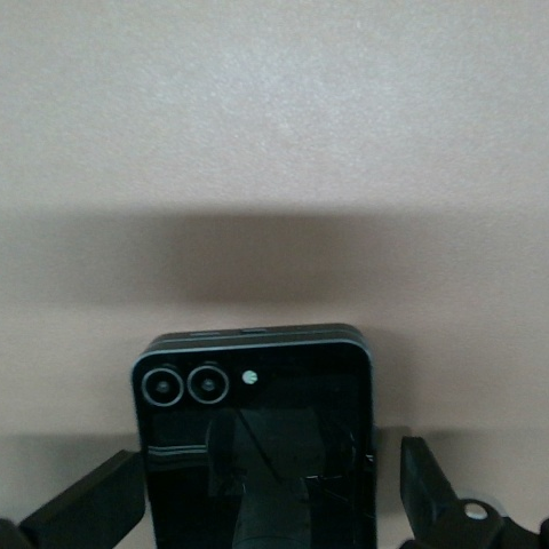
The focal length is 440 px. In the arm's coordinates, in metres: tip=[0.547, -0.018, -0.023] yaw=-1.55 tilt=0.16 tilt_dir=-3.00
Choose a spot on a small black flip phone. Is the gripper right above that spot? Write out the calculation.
Small black flip phone: at (254, 434)
Where the gripper would land: (270, 447)
Gap right in the image: about -0.002 m
Gap up in the image: about 0.026 m
Image right, in the arm's axes = (cos(yaw), sin(yaw)) = (cos(-1.55), sin(-1.55)) = (0.021, -1.000)
Image up, in the arm's axes = (-sin(yaw), cos(yaw)) = (1.000, 0.021)
Move = gap right * image right + gap up * image up = -0.002 * (0.021, -1.000) + 0.026 * (1.000, 0.021) = (0.026, 0.003) m
New position = tip + move = (0.547, -0.018) + (0.026, 0.003) = (0.573, -0.015) m
Length of the move = sqrt(0.026^2 + 0.003^2) = 0.026 m
Lined up (within 0.02 m)? 0.026 >= 0.02, so no
